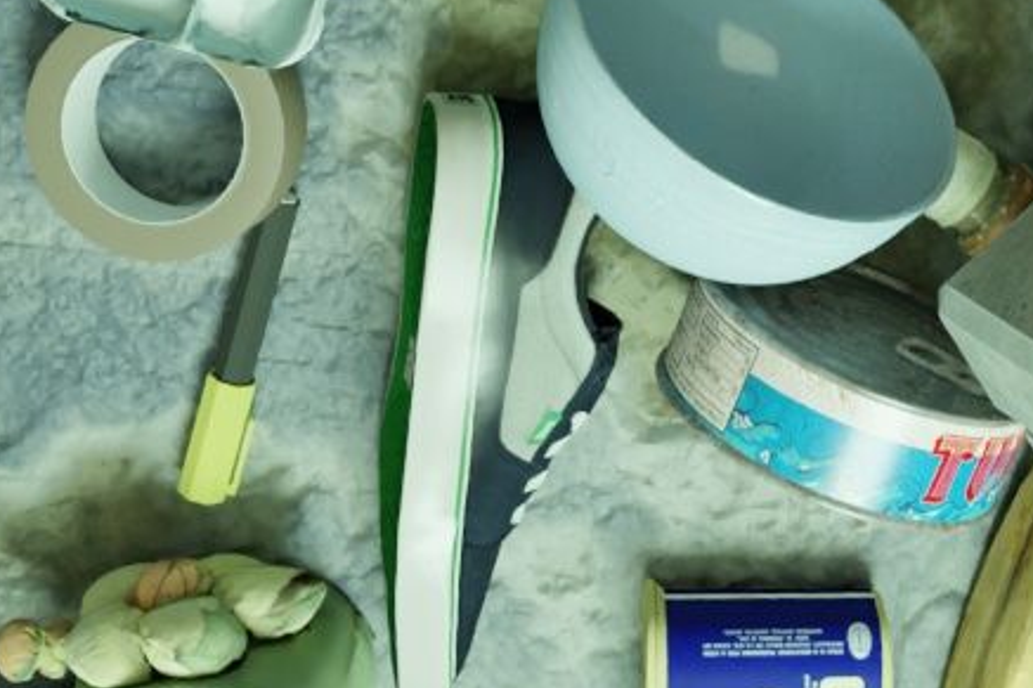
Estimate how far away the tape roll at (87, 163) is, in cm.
77.0
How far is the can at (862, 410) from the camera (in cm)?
76.0
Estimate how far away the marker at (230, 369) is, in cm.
81.0
